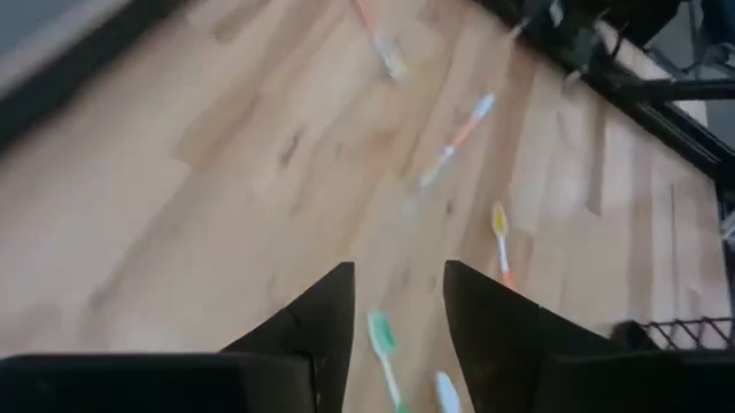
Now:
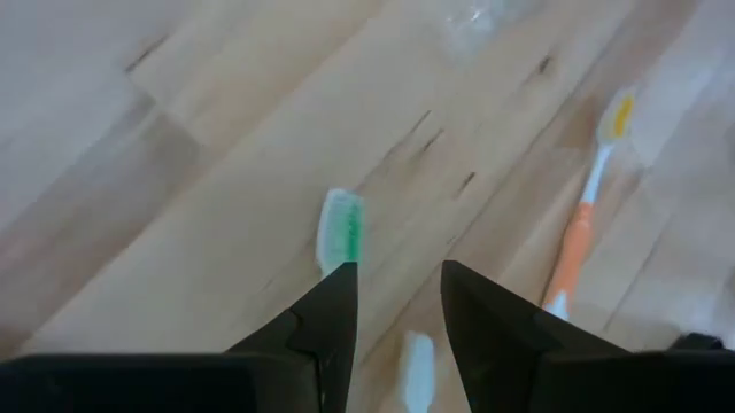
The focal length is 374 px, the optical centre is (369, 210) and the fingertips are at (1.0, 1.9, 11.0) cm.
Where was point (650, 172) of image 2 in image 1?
[536, 236]
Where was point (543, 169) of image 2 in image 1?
[471, 259]
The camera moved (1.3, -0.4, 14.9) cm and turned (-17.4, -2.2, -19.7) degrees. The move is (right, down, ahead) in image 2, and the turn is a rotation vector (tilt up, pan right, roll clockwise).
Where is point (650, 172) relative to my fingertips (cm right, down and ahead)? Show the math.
Match in image 1: (536, 236)
Lens distortion: small
With the camera's turn undone = (536, 236) rotated by (17.4, 2.2, 19.7) degrees = (554, 182)
Shift in x = 554 - 650 = -96 px
Pixels from centre = 554 - 369 = 185 px
Depth = (focal length * move right - pixels from centre * move ahead) / shift = (374 * 1.3 - 185 * 14.9) / (-96) = (486.2 - 2756.5) / (-96) = -2270.3 / (-96) = 23.6 cm
Right of the camera: about 18.0 cm
Down from the camera: about -2.4 cm
Offset = (right, down, depth) - fingertips = (18.0, -2.4, 23.6) - (1.0, 1.9, 11.0) = (17.0, -4.3, 12.6) cm
Would closing now pinch that exact spot? no
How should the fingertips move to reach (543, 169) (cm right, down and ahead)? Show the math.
Match in image 1: (471, 259)
Lens distortion: small
With the camera's turn undone = (471, 259) rotated by (17.4, 2.2, 19.7) degrees = (482, 181)
Shift in x = 482 - 543 = -61 px
Pixels from centre = 482 - 369 = 113 px
Depth = (focal length * move right - pixels from centre * move ahead) / shift = (374 * 1.3 - 113 * 14.9) / (-61) = (486.2 - 1683.7) / (-61) = -1197.5 / (-61) = 19.6 cm
Right of the camera = (x - centre x) * depth / focal length = (543 - 369) * 19.6 / 374 = 9.1 cm
Down from the camera = (y - centre y) * depth / focal length = (169 - 210) * 19.6 / 374 = -2.1 cm
Offset = (right, down, depth) - fingertips = (9.1, -2.1, 19.6) - (1.0, 1.9, 11.0) = (8.1, -4.0, 8.6) cm
Would closing now pinch that exact spot? no
